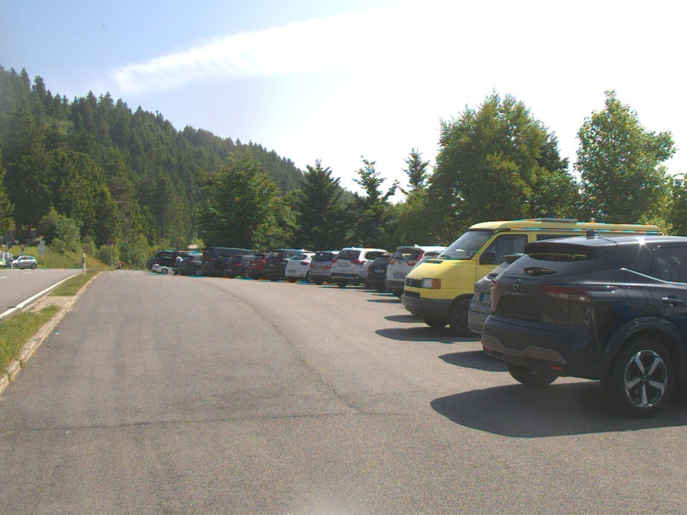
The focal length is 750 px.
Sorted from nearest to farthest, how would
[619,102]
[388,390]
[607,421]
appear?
[607,421] < [388,390] < [619,102]

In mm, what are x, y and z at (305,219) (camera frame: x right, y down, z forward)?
(-2620, -2542, 52570)

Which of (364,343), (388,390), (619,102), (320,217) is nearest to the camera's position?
(388,390)

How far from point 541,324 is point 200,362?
4562 mm

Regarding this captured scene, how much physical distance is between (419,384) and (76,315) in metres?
10.5

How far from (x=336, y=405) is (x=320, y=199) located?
4666 cm

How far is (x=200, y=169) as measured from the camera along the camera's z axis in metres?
69.1

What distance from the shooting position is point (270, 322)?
14820 millimetres

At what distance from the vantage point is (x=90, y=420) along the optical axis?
260 inches

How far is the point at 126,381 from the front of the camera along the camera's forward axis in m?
8.52

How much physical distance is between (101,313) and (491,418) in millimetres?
12409

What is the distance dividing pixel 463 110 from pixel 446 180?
3.27m

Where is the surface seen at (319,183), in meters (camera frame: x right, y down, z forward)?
(-1.72, -4.99, 53.38)

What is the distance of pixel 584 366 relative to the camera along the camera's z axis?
6.62 meters

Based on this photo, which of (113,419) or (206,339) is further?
(206,339)

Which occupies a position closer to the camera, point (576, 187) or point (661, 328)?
point (661, 328)

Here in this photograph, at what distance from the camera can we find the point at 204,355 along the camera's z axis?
34.4 feet

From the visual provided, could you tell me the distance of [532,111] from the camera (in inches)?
1383

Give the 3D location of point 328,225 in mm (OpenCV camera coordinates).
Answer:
(-1037, -2096, 52154)

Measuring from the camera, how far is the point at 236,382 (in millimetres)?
8324

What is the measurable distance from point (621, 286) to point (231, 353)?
18.7 ft

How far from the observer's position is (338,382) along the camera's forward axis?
8.23 metres

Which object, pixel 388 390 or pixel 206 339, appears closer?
pixel 388 390
